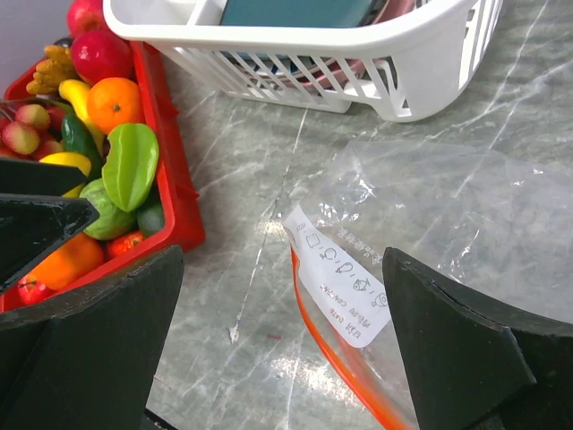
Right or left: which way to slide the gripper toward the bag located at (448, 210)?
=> Right!
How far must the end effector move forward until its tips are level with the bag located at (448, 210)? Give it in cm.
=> 13.1 cm ahead.
